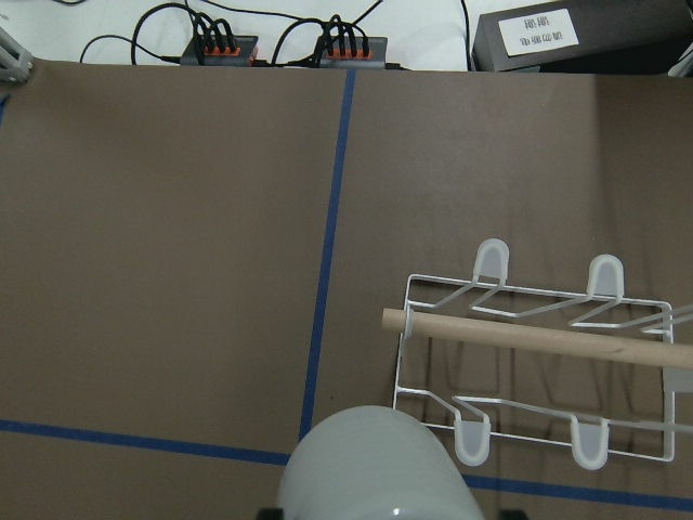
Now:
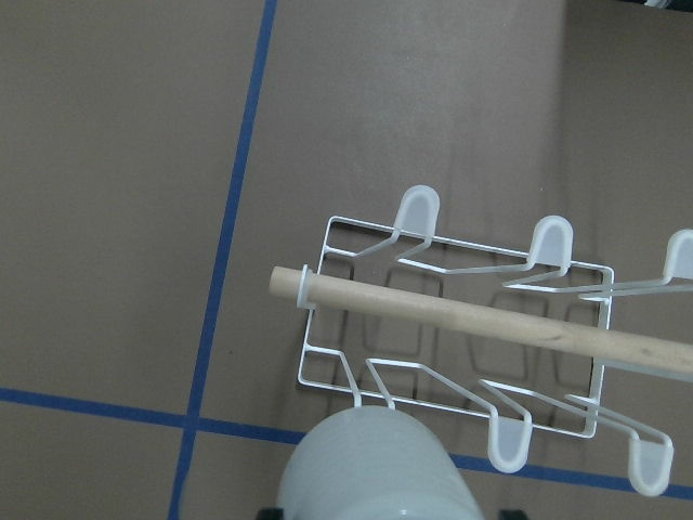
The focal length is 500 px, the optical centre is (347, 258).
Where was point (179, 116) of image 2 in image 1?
[278, 203]
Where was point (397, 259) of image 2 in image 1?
[471, 307]
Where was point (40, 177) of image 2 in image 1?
[171, 260]
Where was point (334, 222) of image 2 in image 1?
[413, 279]
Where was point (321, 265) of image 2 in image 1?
hidden
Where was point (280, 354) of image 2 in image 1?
[375, 397]
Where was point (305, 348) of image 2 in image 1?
[397, 390]
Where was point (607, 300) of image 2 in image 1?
[669, 332]
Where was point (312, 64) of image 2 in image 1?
[383, 152]
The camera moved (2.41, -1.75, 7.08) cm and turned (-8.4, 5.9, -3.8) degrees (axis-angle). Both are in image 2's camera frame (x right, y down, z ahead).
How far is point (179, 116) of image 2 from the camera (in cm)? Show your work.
In image 1: (278, 203)
Lens distortion: small
With the camera's turn undone = (278, 203) rotated by (8.4, -5.9, 3.8) degrees = (228, 119)
Parallax in x = 228 - 179 = 49 px
Pixels from centre = 228 - 347 = -119 px
Depth = (focal length * move right - pixels from centre * move ahead) / parallax = (500 * 2.41 - (-119) * 7.08) / 49 = (1205 - (-842.52)) / 49 = 2047.52 / 49 = 41.8 cm
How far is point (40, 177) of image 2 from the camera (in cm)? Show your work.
In image 1: (171, 260)
Lens distortion: small
With the camera's turn undone = (171, 260) rotated by (8.4, -5.9, 3.8) degrees = (111, 170)
Parallax in x = 111 - 40 = 71 px
Pixels from centre = 111 - 347 = -236 px
Depth = (focal length * move right - pixels from centre * move ahead) / parallax = (500 * 2.41 - (-236) * 7.08) / 71 = (1205 - (-1670.88)) / 71 = 2875.88 / 71 = 40.5 cm
